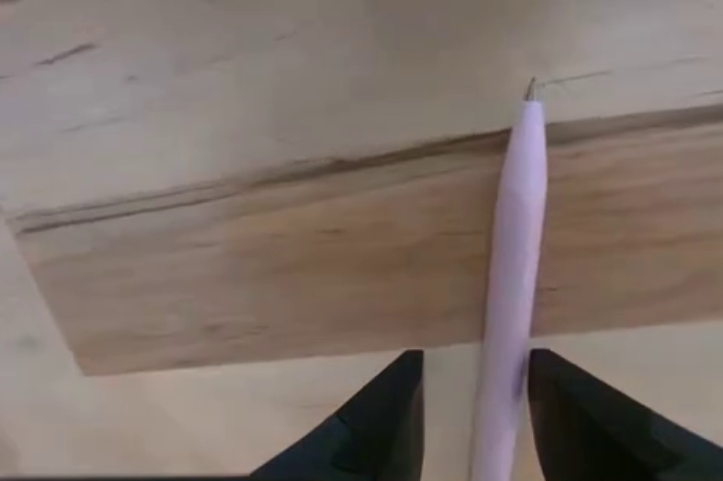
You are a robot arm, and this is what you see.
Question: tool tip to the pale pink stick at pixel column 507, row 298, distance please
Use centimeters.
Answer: 1.7 centimeters

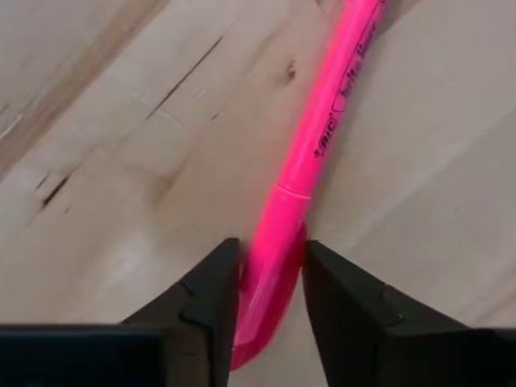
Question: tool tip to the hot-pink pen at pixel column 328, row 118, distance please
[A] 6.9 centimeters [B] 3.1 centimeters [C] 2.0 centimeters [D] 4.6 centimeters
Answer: D

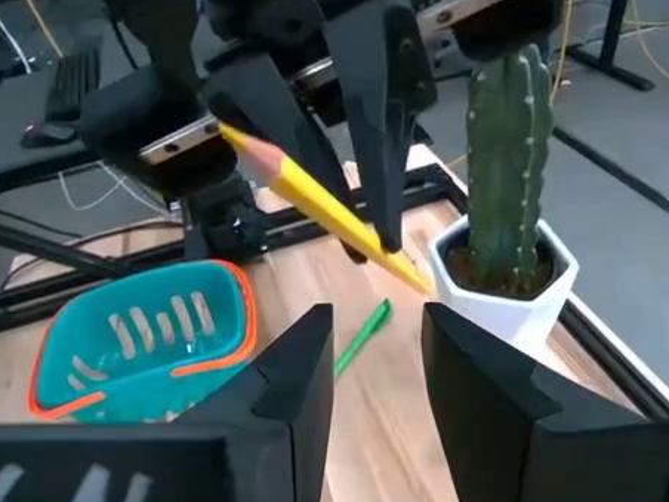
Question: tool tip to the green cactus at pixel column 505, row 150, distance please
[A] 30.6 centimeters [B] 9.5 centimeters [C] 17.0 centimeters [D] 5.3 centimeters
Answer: A

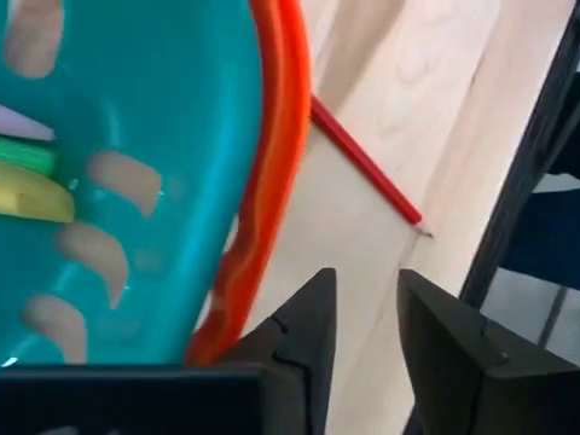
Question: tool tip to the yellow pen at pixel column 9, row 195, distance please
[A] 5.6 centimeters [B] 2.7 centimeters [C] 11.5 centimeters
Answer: C

